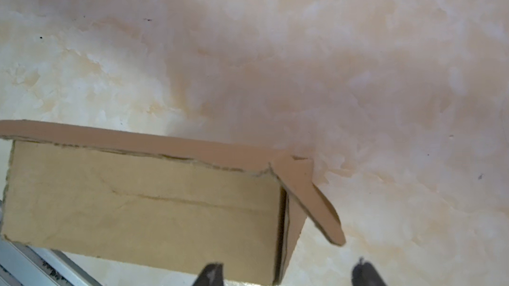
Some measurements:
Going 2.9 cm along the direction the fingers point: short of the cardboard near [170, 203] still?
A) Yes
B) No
A
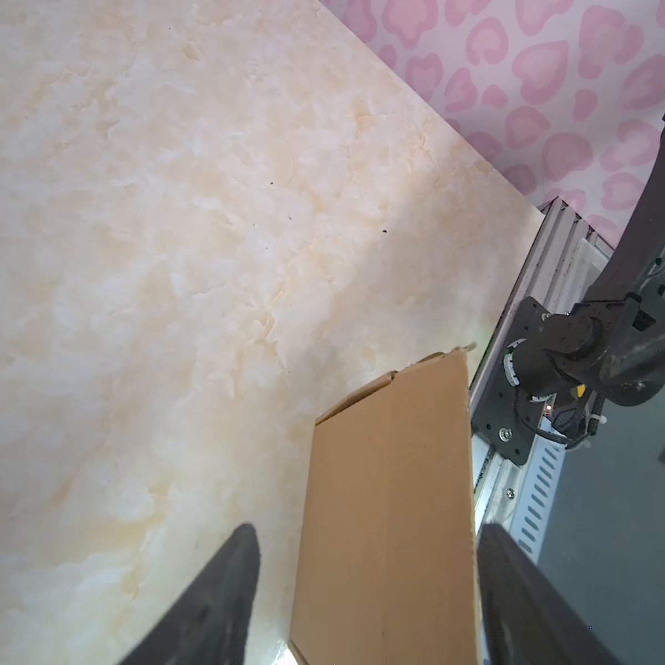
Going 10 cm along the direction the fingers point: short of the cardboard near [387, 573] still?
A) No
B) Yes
A
